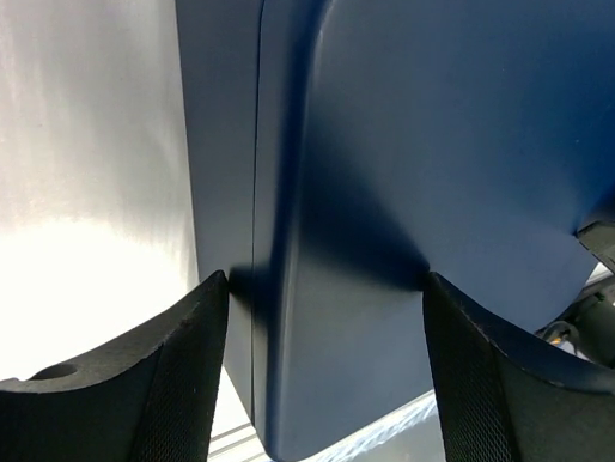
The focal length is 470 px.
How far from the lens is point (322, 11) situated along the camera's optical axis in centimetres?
7.2

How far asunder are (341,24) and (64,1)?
0.223 feet

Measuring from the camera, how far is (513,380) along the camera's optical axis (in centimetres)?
7.1

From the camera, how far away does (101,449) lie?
0.07 meters

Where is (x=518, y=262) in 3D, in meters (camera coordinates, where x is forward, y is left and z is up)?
(0.171, -0.079, -0.012)

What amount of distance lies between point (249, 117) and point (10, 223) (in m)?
0.08

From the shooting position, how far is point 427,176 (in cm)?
11.1

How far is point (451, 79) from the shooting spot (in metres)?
0.10

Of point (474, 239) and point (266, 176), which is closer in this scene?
point (266, 176)

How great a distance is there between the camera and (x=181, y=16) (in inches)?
4.47

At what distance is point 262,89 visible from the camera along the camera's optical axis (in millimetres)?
87

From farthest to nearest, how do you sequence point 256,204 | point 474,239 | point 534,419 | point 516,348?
point 474,239, point 256,204, point 516,348, point 534,419

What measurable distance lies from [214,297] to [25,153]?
59 mm

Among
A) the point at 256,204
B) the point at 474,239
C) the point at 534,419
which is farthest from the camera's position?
the point at 474,239

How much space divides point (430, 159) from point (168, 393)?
7.5cm

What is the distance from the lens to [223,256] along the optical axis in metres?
0.14

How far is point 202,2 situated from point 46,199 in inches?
2.75

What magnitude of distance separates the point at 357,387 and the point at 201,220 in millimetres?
77

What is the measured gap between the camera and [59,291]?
6.02 inches

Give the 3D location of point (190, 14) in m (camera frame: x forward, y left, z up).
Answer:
(0.108, 0.027, 0.050)

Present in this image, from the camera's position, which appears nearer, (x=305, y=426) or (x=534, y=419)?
(x=534, y=419)

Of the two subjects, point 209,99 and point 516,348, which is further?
point 209,99

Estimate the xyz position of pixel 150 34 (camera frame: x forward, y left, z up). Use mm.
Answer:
(117, 39, 49)
